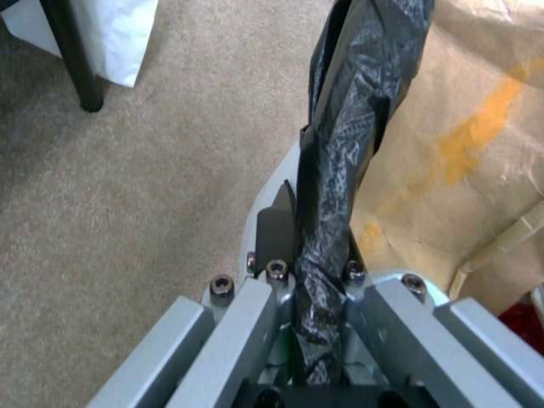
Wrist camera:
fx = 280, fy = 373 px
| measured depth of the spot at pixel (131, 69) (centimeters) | 36 |
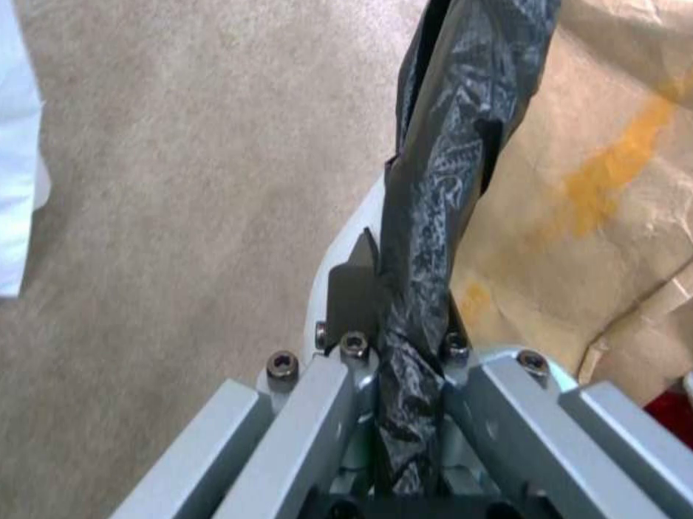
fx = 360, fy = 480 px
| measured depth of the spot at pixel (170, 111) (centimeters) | 42 |
